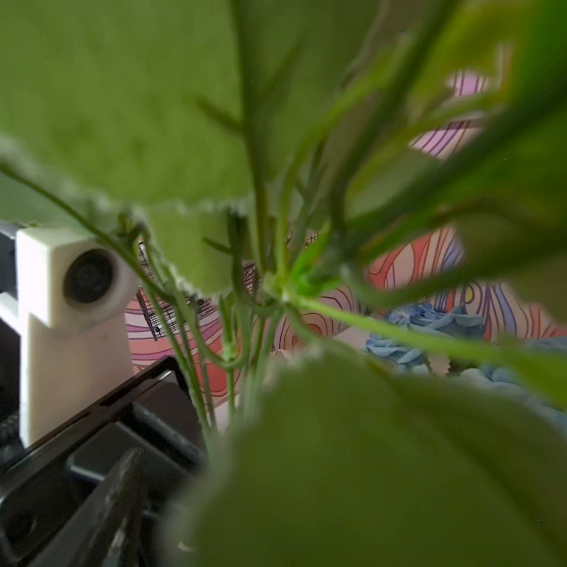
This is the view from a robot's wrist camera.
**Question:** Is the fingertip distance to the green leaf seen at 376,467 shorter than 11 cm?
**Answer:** yes

